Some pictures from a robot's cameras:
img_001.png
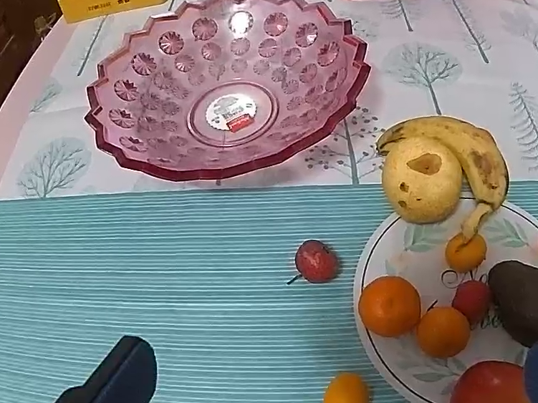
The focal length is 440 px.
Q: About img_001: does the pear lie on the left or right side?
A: Right
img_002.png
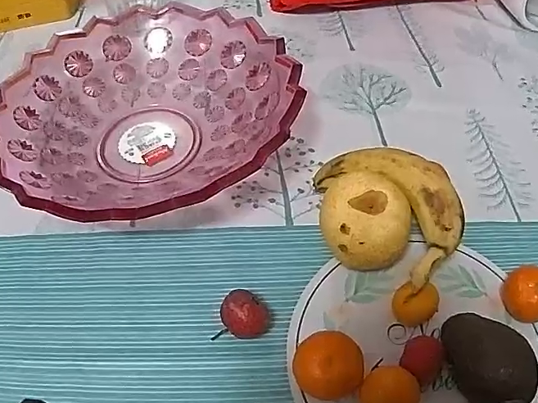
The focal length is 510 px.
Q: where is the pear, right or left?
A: Right
